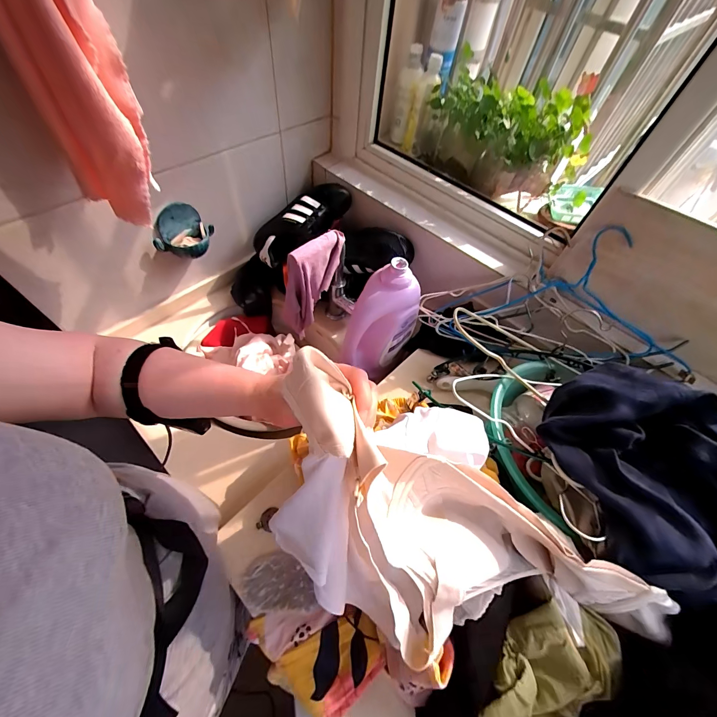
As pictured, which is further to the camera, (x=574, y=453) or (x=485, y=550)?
(x=574, y=453)

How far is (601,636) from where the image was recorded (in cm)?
37.9

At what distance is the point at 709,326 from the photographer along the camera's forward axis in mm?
508

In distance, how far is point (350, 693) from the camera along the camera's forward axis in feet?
1.270

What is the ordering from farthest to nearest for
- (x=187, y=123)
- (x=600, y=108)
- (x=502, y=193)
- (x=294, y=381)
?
(x=600, y=108), (x=502, y=193), (x=187, y=123), (x=294, y=381)

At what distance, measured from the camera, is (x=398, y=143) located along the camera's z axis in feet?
2.814

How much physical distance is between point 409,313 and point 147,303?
61.1 centimetres

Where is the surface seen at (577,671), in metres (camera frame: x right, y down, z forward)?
(0.241, 0.344, 0.354)

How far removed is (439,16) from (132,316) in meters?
0.948

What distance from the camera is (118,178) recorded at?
45.6cm

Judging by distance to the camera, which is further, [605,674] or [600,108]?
[600,108]

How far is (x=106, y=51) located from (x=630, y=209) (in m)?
0.753

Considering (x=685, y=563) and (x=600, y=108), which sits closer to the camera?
(x=685, y=563)

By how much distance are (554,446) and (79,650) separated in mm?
462

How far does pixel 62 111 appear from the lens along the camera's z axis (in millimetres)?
396

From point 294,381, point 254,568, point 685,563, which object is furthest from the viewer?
point 254,568

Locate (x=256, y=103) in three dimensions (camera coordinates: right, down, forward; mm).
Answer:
(-228, -569, 716)

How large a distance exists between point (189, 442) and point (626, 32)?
1.127 meters

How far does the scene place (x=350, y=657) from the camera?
0.404 meters

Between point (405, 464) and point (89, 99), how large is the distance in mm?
557

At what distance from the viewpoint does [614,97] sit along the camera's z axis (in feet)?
3.335

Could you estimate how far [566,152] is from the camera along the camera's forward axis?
704 millimetres

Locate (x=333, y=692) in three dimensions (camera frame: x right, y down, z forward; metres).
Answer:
(-0.030, 0.404, 0.388)
